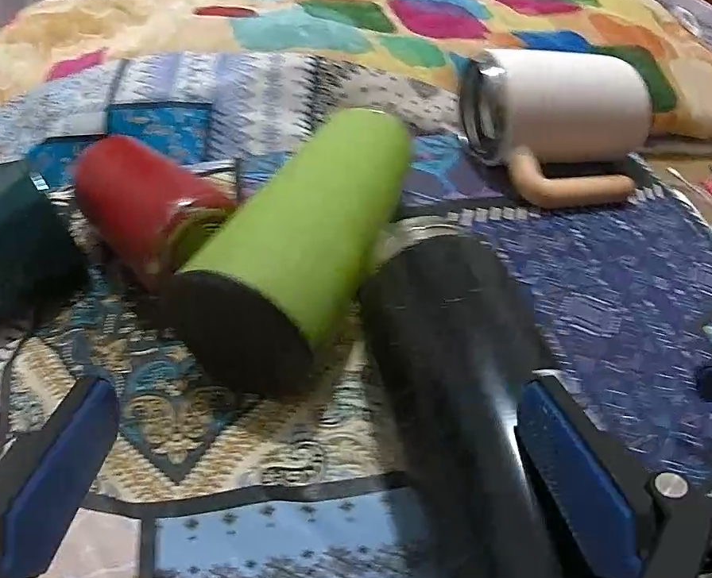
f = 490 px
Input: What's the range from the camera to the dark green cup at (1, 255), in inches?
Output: 7.5 in
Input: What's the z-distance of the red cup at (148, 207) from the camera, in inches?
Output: 8.1 in
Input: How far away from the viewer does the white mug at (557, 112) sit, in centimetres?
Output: 28.6 cm
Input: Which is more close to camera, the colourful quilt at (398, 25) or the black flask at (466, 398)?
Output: the black flask
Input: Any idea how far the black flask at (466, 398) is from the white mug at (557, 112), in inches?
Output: 9.2 in
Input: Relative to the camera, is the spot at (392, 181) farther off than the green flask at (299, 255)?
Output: yes
